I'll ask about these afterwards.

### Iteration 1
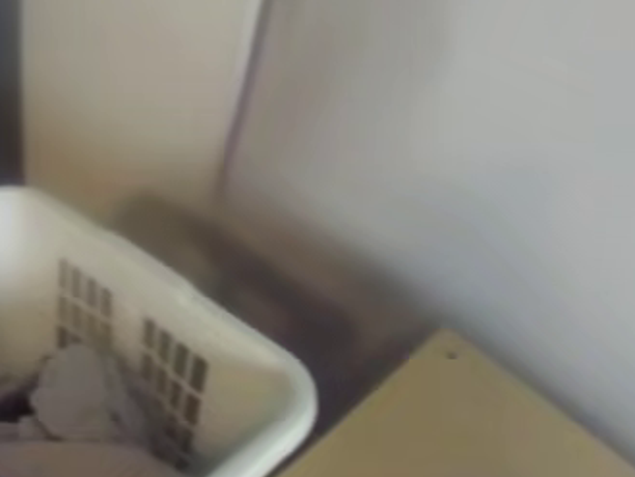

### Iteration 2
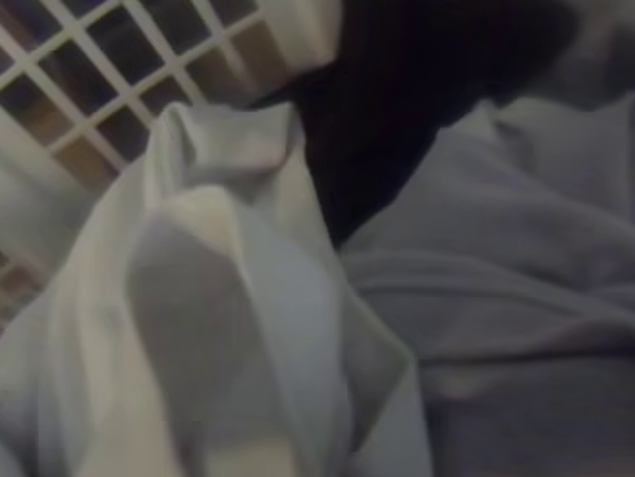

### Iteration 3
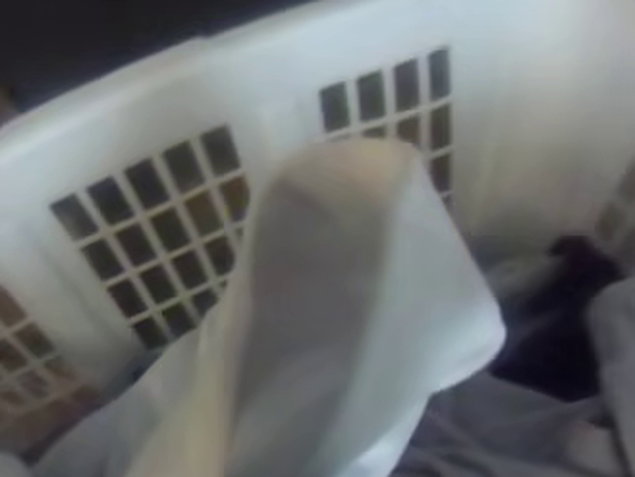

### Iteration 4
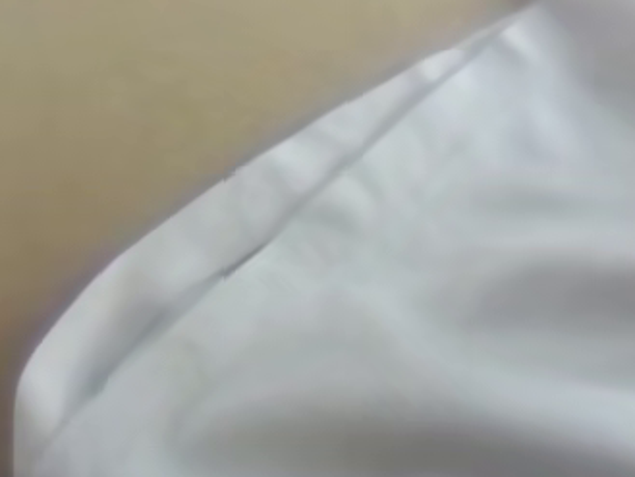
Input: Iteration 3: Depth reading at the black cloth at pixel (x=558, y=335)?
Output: about 0.360 metres
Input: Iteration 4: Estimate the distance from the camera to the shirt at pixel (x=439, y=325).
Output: about 0.216 metres
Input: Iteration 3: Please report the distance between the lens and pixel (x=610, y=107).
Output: about 0.344 metres
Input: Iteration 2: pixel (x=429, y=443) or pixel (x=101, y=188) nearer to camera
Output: pixel (x=429, y=443)
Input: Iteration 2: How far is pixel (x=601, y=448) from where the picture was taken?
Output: about 0.108 metres
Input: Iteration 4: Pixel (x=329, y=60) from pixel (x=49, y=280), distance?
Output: about 0.134 metres
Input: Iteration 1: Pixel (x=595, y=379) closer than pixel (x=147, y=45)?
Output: yes
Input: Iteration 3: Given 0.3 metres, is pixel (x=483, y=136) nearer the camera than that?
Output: no
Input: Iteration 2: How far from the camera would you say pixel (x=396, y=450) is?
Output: about 0.113 metres
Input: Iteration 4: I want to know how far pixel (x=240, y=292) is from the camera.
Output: about 0.224 metres
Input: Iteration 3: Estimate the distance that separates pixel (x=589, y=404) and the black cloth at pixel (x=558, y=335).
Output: about 0.079 metres
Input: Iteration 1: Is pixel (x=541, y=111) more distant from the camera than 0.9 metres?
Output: no
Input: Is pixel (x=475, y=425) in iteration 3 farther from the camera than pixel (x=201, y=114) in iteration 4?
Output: yes
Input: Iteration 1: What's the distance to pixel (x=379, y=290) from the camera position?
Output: about 0.777 metres
